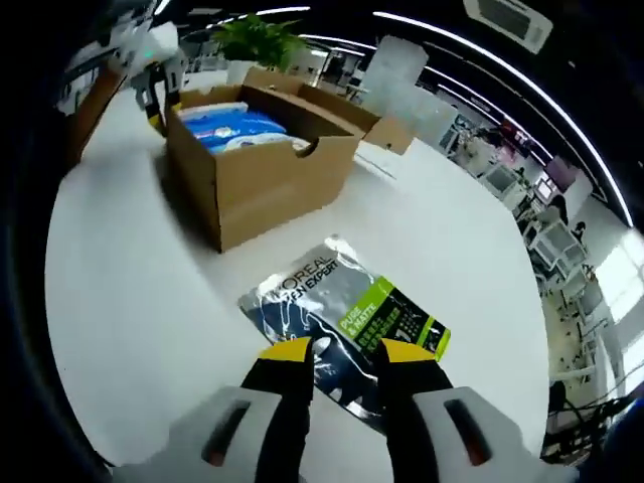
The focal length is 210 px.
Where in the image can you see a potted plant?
[257, 40]

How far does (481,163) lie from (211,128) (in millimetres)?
2477

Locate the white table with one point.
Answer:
[132,302]

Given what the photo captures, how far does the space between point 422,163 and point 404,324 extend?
1.728 ft

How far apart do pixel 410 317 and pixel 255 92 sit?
40.1 cm

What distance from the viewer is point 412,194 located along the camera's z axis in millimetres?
375

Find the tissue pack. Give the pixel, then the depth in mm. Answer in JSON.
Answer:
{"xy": [235, 129], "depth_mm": 212}

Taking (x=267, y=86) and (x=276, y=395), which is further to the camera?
(x=267, y=86)

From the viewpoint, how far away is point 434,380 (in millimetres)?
65

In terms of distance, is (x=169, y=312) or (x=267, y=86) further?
(x=267, y=86)

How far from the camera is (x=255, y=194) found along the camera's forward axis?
0.509 ft

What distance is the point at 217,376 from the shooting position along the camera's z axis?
0.363 ft

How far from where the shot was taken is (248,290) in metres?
0.160

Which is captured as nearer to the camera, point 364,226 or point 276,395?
point 276,395

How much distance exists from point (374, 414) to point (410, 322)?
9.3 cm

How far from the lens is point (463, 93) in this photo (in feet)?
11.200

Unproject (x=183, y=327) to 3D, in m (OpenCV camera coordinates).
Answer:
(-0.118, 0.063, 0.123)

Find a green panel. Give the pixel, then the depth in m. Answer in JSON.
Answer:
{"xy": [366, 308], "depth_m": 0.183}

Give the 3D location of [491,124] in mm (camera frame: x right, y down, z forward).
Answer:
(3632, -2855, 3390)

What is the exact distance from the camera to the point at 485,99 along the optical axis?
3158mm

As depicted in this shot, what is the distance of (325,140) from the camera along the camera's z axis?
171 mm
